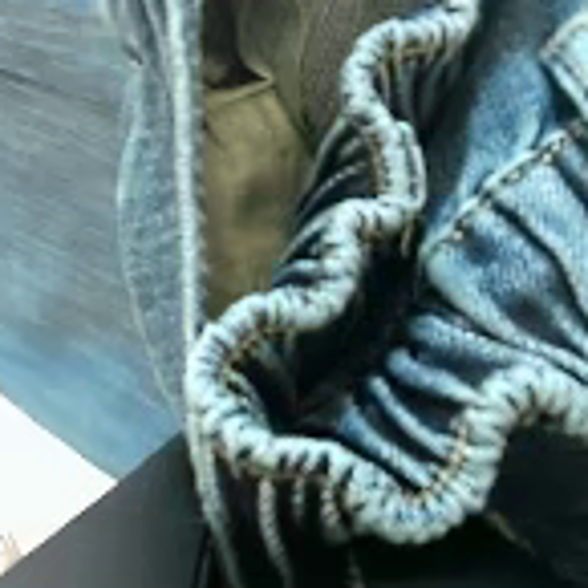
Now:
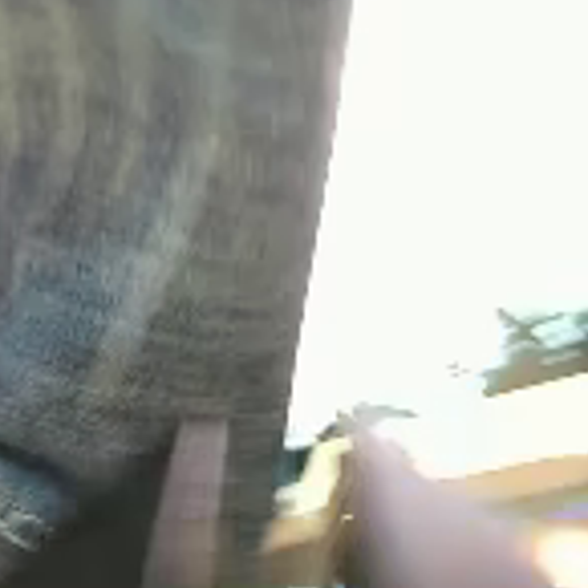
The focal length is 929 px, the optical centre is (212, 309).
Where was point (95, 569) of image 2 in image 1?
on the gripper
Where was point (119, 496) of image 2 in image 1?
on the gripper
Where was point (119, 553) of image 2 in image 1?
on the gripper
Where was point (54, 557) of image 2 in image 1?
on the gripper
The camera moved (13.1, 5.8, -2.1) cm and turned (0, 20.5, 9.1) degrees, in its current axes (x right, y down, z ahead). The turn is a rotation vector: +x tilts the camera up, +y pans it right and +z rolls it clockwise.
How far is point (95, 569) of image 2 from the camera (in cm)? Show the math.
In image 1: it moves with the camera, so can't triangulate
Estimated depth: about 10.8 cm
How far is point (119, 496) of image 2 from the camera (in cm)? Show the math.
In image 1: it moves with the camera, so can't triangulate
Estimated depth: about 12.9 cm
